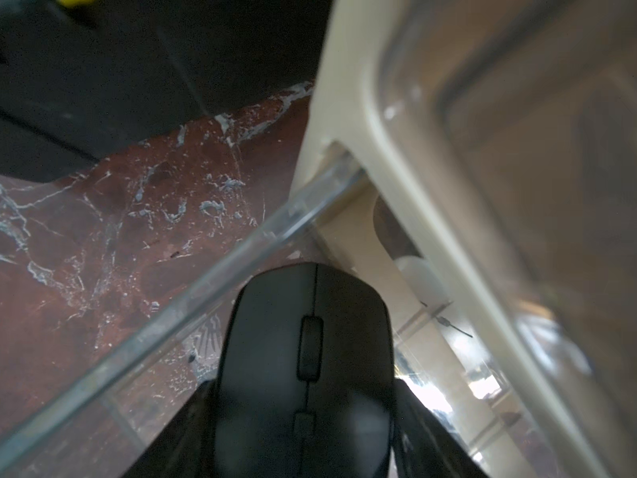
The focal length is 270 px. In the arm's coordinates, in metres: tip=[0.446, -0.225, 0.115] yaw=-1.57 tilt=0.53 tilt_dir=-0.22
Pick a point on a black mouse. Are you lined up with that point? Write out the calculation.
Black mouse: at (305, 331)
Spot straight below the gripper: (302, 389)
Offset right in the picture ≈ -0.001 m
Offset up in the picture ≈ 0.022 m
Picture right, in the arm's axes = (cos(yaw), sin(yaw)) = (cos(-1.57), sin(-1.57)) = (0.001, -1.000)
Picture up, in the arm's axes = (-sin(yaw), cos(yaw)) = (1.000, 0.001)
Move = offset right × picture right + offset up × picture up = -0.001 × (0.001, -1.000) + 0.022 × (1.000, 0.001) = (0.022, 0.001) m
Target = tip + move = (0.446, -0.225) + (0.022, 0.001) = (0.468, -0.224) m
Distance to move = √(0.022² + 0.001²) = 0.022 m
Lined up (within 0.02 m)? 0.022 ≥ 0.02, so no
